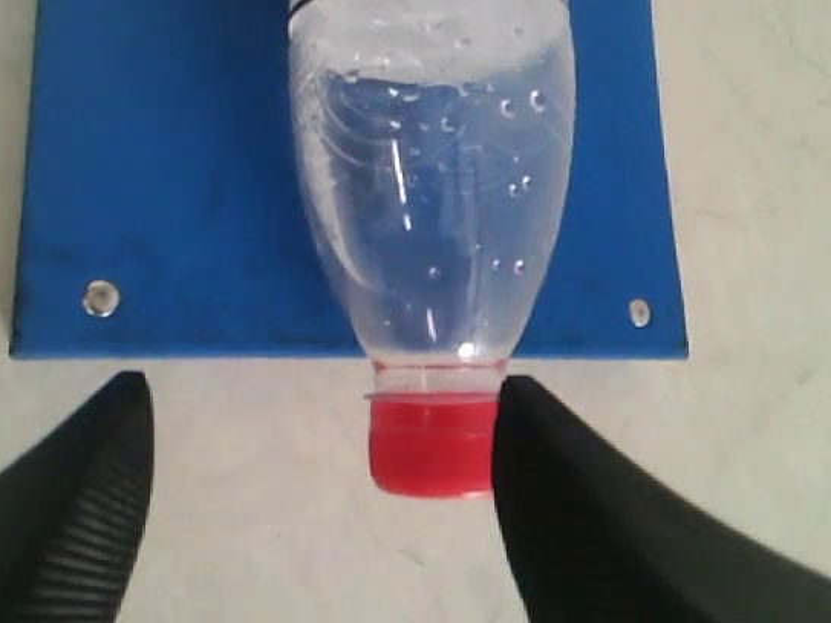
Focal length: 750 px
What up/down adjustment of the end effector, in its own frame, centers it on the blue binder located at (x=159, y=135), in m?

Up: 0.028 m

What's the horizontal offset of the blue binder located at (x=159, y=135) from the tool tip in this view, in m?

Left: 0.042 m

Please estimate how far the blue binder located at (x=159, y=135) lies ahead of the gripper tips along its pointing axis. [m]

About 0.078 m

